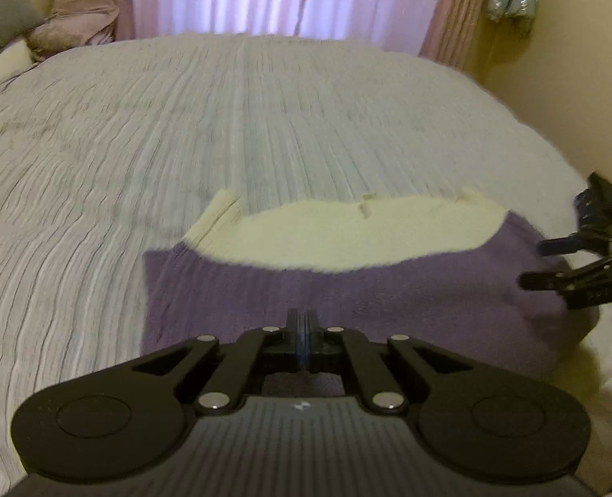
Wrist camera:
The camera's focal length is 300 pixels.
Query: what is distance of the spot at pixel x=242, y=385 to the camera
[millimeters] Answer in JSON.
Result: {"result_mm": 64}
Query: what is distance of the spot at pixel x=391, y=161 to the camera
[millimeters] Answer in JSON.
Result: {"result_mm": 352}
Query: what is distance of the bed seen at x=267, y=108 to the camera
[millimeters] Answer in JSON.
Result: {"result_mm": 402}
